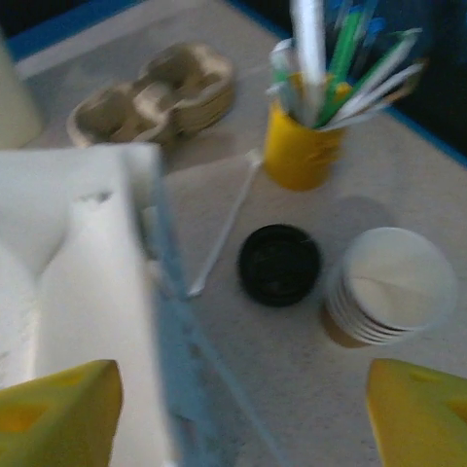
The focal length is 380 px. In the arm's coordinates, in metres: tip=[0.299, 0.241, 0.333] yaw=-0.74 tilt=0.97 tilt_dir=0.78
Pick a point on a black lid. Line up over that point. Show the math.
Black lid: at (278, 258)
Where the gripper would land: (221, 430)
Gap right in the picture ≈ 0.062 m
Gap up in the picture ≈ 0.173 m
Picture right, in the arm's axes = (cos(yaw), sin(yaw)) = (cos(-0.74), sin(-0.74)) = (0.738, -0.674)
Picture up, in the arm's axes = (-sin(yaw), cos(yaw)) = (0.674, 0.738)
Move = gap right × picture right + gap up × picture up = 0.062 × (0.738, -0.674) + 0.173 × (0.674, 0.738) = (0.162, 0.086) m
New position = tip + move = (0.299, 0.241) + (0.162, 0.086) = (0.461, 0.327) m
Distance to move = √(0.162² + 0.086²) = 0.183 m
Already lined up (within 0.02 m)? 0.183 ≥ 0.02, so no
